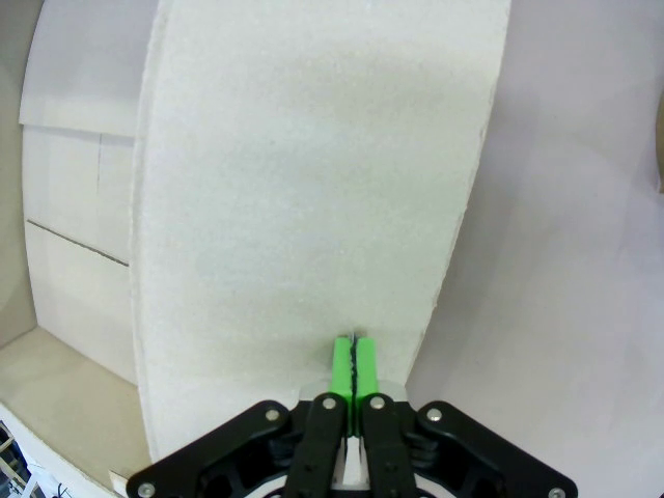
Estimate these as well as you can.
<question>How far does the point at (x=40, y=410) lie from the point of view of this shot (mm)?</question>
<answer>Approximately 228 millimeters</answer>
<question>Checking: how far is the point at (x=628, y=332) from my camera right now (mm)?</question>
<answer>Approximately 186 millimeters</answer>
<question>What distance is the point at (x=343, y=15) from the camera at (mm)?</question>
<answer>Approximately 95 millimeters</answer>
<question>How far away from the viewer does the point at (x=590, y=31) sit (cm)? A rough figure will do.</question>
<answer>Approximately 14 centimeters</answer>
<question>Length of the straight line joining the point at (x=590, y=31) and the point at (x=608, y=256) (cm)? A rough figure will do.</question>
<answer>Approximately 13 centimeters</answer>
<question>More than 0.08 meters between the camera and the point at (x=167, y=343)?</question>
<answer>Yes</answer>
